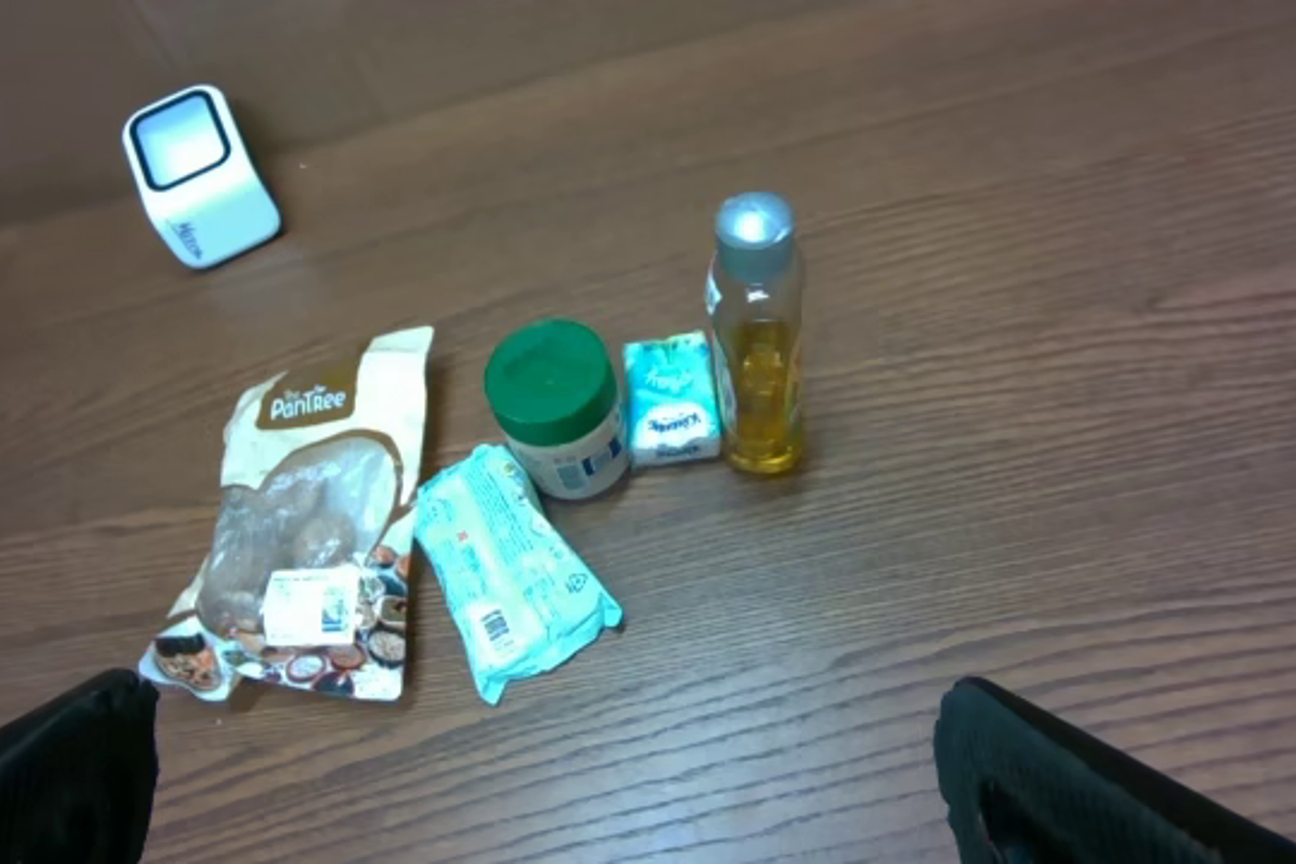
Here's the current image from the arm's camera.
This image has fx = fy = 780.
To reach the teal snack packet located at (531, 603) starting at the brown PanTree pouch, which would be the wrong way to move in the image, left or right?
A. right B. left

B

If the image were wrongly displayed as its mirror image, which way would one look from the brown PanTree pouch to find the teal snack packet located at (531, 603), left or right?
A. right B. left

B

